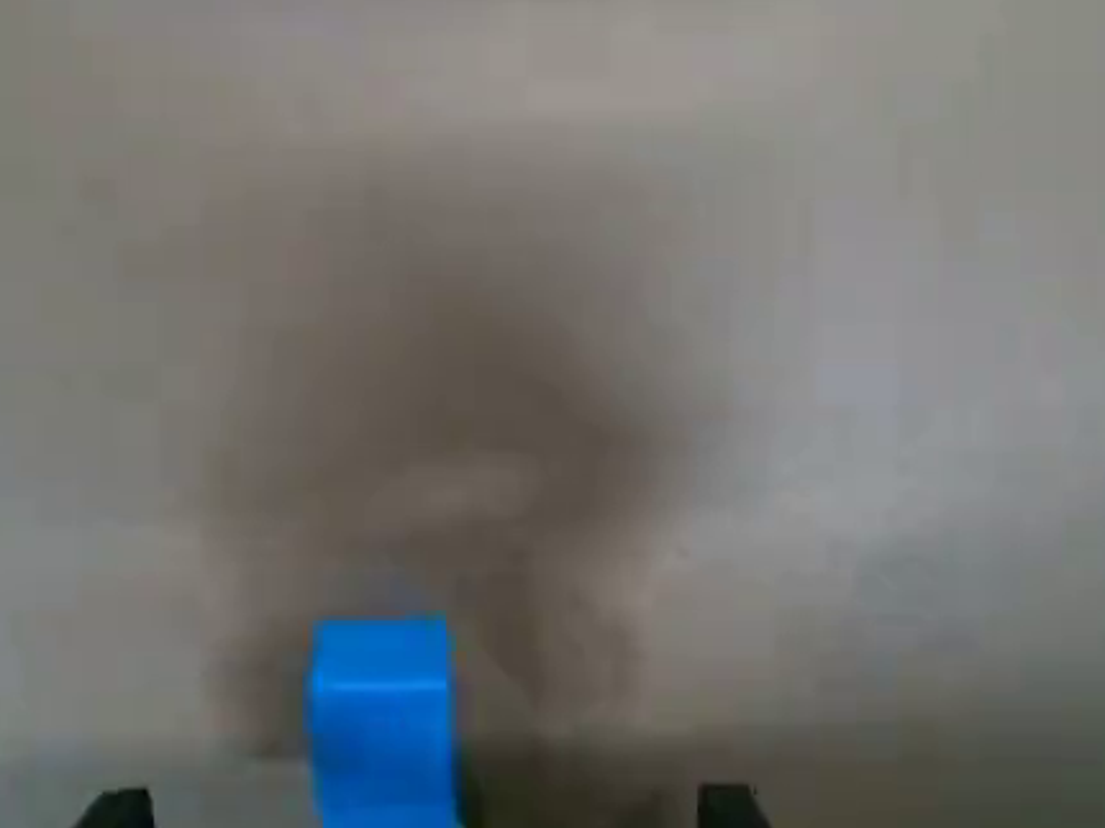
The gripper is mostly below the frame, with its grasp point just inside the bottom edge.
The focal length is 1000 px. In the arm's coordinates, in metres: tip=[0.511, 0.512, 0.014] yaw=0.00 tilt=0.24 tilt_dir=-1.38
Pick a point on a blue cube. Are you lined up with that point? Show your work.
Blue cube: pixel (378, 729)
Going straight down, the gripper lands at: (436, 798)
Offset right in the picture: about -0.006 m
Offset up in the picture: about 0.027 m
Picture right, in the arm's axes = (cos(yaw), sin(yaw)) = (cos(0.00), sin(0.00)) = (1.000, 0.000)
Picture up, in the arm's axes = (-sin(yaw), cos(yaw)) = (0.000, 1.000)
Move = offset right * picture right + offset up * picture up = -0.006 * (1.000, 0.000) + 0.027 * (0.000, 1.000) = (-0.006, 0.027) m
Goal = tip + move = (0.511, 0.512) + (-0.006, 0.027) = (0.505, 0.539) m
Length of the move = sqrt((-0.006)^2 + 0.027^2) = 0.028 m
Lined up (within 0.02 m)? 0.028 >= 0.02, so no
